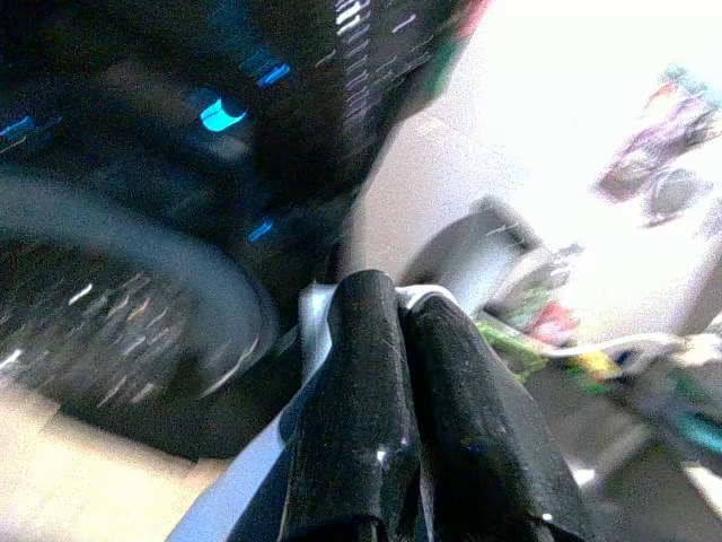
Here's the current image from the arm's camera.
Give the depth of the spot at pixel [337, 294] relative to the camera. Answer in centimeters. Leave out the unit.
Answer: 9.4
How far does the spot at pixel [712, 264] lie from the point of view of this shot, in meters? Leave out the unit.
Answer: 1.006
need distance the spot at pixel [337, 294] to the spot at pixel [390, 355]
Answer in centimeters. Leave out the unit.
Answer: 2.9
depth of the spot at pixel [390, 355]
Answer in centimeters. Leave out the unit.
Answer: 6.8
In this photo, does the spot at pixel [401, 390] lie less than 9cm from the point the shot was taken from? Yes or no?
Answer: Yes
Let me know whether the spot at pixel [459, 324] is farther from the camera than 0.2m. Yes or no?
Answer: No
